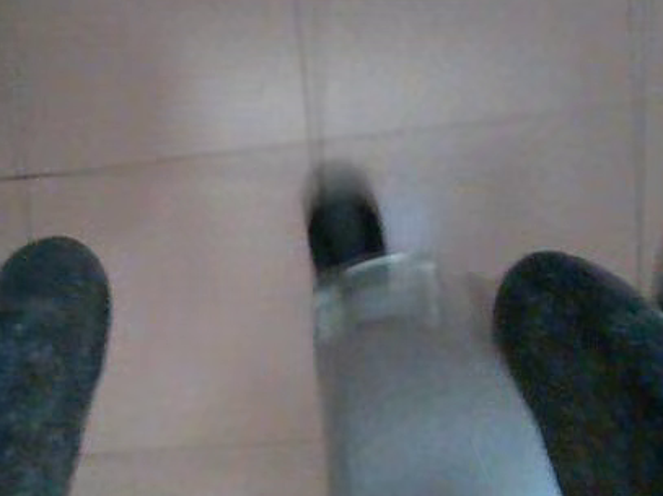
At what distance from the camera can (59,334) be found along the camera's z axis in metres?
0.074

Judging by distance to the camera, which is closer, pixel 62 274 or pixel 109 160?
pixel 62 274

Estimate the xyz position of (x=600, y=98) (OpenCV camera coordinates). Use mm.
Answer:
(243, -136, 623)

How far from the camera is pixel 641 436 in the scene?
0.070m

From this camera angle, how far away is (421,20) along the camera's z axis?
24.14 inches

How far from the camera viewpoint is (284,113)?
62.4cm

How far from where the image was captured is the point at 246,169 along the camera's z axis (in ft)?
2.075

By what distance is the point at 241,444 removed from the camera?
66.9cm

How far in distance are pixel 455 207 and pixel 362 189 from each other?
8.8 centimetres

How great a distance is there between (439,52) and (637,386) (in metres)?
0.583

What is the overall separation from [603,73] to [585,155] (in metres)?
0.074

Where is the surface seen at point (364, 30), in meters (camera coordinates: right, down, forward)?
(0.030, -0.202, 0.614)

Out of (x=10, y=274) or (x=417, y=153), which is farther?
(x=417, y=153)

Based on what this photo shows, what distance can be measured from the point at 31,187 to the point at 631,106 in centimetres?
57.0

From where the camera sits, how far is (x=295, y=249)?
0.642 m

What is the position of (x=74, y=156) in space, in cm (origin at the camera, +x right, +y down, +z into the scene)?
(-25.1, -8.9, 62.3)

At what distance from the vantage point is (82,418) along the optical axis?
85 mm

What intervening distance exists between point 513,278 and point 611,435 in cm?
3.2

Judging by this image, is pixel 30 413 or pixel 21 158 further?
pixel 21 158

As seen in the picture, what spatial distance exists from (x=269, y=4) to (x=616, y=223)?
14.97 inches

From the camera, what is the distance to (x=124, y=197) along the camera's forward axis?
0.634m
